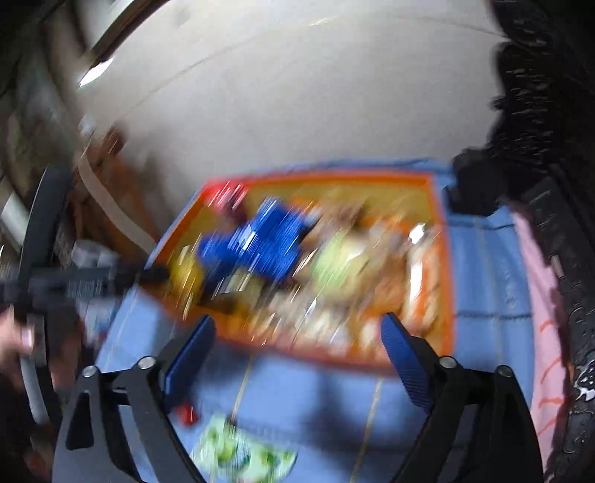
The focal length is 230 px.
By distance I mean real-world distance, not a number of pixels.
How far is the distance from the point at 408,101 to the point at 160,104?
53.5 cm

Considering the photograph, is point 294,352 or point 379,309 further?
point 379,309

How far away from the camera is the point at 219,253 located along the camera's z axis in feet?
0.866

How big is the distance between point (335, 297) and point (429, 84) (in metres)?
0.364

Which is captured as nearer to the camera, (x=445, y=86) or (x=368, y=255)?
(x=368, y=255)

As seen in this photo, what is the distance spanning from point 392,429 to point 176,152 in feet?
2.325

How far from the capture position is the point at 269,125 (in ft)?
1.324

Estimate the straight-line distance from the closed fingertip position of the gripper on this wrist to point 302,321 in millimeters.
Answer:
86

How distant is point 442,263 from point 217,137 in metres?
0.499

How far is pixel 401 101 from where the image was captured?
0.294 m

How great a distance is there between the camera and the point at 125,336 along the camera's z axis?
34.0cm

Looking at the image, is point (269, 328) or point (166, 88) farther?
point (166, 88)

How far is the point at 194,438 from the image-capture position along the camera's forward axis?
20.6 centimetres

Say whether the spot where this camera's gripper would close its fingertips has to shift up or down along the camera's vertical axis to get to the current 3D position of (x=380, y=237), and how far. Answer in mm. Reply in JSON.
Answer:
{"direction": "up", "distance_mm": 52}

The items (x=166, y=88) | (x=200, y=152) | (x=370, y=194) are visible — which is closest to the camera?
(x=370, y=194)

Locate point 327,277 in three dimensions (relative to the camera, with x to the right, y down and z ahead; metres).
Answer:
(0.025, 0.020, 0.197)

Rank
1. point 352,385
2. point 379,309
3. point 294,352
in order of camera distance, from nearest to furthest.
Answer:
1. point 294,352
2. point 379,309
3. point 352,385

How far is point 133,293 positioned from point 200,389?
0.297 metres

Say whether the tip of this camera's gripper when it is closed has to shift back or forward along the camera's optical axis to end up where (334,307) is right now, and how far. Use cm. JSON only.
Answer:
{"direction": "forward", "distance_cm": 6.8}

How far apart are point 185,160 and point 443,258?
61.4cm

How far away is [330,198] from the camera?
1.019 feet

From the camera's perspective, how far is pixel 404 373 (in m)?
0.080

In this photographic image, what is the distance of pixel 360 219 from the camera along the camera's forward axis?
297 millimetres

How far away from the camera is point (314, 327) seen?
0.662 ft

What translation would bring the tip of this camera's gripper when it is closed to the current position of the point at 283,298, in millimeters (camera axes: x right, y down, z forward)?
(-17, 11, 113)

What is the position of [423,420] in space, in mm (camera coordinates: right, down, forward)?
(134, 179, 171)

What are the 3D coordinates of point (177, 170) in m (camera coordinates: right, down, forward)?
(-0.349, -0.240, 0.564)
